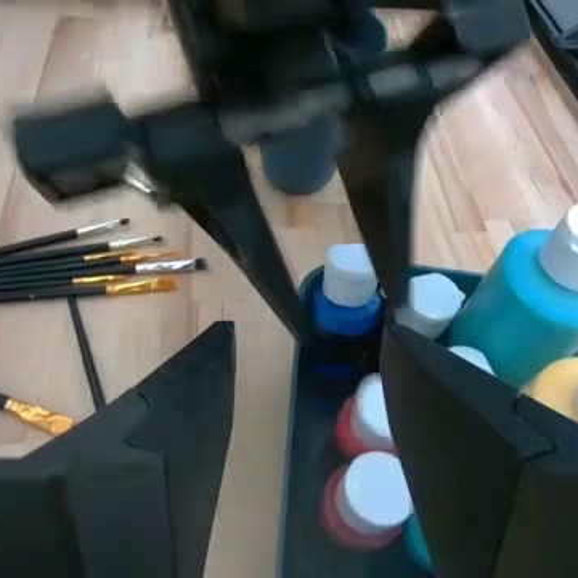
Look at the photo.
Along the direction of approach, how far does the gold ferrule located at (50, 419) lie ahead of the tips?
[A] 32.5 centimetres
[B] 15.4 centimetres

B

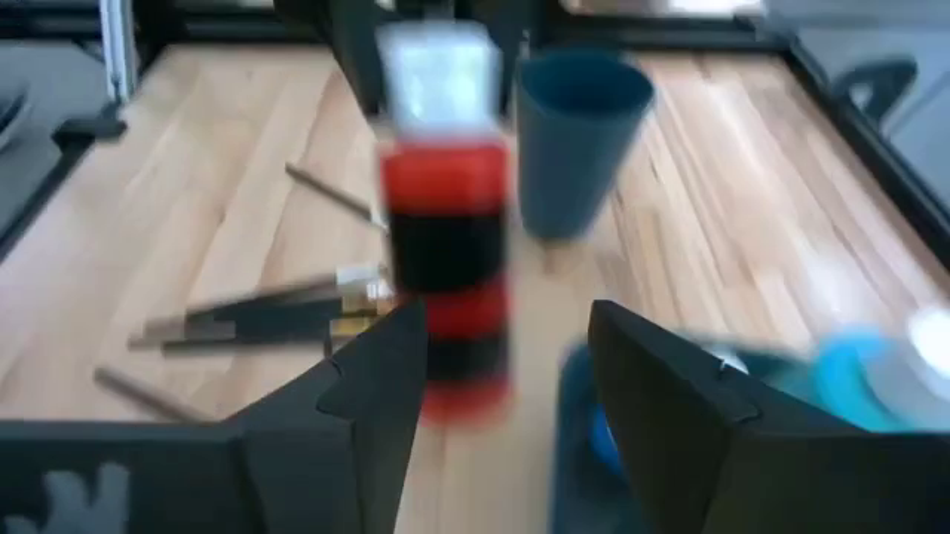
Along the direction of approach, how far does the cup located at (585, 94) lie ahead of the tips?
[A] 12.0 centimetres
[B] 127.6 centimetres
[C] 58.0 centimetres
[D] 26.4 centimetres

D

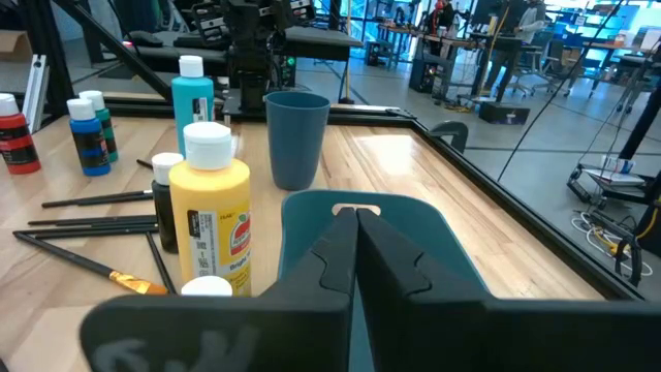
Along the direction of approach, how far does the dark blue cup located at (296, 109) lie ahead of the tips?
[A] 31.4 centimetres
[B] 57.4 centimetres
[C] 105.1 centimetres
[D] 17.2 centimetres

A

